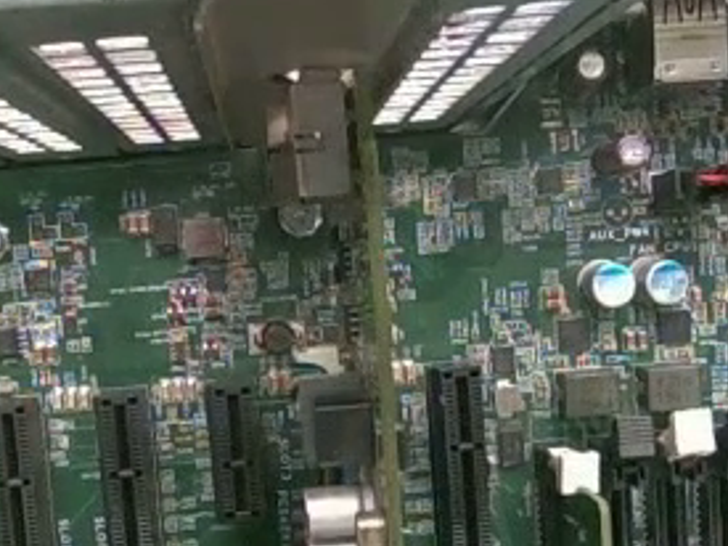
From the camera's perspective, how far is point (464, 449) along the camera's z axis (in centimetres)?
19.3

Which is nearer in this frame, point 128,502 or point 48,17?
point 48,17

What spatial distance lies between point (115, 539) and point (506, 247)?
0.09 metres

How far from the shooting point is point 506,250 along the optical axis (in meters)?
0.20

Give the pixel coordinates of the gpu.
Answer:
(371,353)

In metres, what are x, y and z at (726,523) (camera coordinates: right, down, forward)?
(0.068, 0.047, 0.199)

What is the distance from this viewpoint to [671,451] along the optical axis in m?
0.18

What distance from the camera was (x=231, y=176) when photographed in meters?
0.19

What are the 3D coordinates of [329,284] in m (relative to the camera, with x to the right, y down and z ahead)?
(-0.007, 0.002, 0.195)

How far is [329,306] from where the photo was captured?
19.5 centimetres

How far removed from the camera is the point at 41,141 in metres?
0.16

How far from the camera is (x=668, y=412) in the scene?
196 mm

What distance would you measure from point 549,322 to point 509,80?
6.3 centimetres

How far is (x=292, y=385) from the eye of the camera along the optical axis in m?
0.19

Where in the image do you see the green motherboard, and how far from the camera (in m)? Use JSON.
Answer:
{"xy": [117, 298], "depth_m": 0.191}

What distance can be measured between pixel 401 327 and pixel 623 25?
6.6cm

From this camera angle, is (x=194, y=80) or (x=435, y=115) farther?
(x=435, y=115)

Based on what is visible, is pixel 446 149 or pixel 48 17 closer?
pixel 48 17

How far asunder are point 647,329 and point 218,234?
8.2cm
